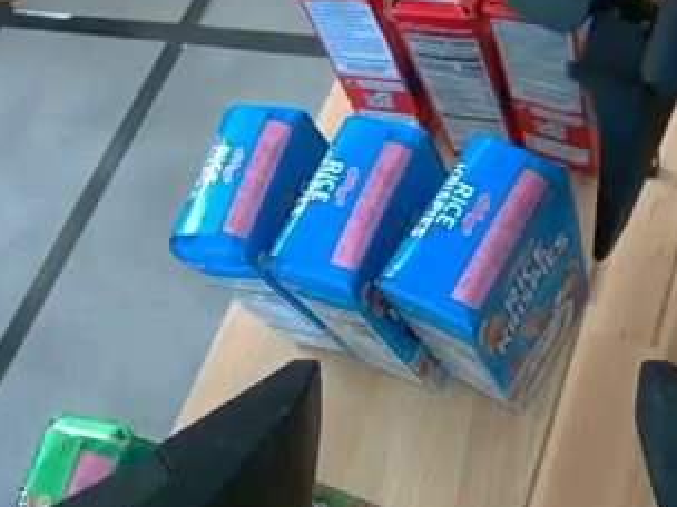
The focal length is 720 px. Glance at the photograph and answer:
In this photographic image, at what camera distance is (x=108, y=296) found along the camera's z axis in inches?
73.76

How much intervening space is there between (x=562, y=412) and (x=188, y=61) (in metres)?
1.921

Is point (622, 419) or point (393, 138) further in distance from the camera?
point (622, 419)

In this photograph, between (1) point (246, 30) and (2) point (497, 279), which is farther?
(1) point (246, 30)

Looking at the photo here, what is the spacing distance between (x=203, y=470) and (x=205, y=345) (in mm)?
1651

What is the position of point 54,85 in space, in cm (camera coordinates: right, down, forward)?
(-87.1, -52.0, 236.0)

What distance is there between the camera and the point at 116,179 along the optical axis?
2.058 meters

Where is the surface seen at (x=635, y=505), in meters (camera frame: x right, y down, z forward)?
(0.186, 0.159, 0.429)

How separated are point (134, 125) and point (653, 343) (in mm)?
1887

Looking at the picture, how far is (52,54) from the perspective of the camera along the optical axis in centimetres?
244.0

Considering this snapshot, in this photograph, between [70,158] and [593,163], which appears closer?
[593,163]

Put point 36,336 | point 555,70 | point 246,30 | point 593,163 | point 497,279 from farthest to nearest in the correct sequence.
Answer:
point 246,30, point 36,336, point 593,163, point 555,70, point 497,279

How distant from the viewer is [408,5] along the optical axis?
0.319 metres

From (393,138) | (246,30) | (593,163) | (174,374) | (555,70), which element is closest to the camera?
(393,138)

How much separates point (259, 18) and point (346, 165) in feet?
6.503

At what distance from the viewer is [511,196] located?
0.250 meters

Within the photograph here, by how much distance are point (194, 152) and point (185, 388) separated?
2.177ft

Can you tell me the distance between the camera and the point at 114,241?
1953 millimetres

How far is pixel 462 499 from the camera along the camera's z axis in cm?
33.1

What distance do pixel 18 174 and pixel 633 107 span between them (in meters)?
2.246

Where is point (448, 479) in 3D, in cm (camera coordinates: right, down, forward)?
(5.3, 10.8, 33.7)

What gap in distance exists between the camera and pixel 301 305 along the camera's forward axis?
1.053 feet

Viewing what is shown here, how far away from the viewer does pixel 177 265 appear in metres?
1.832
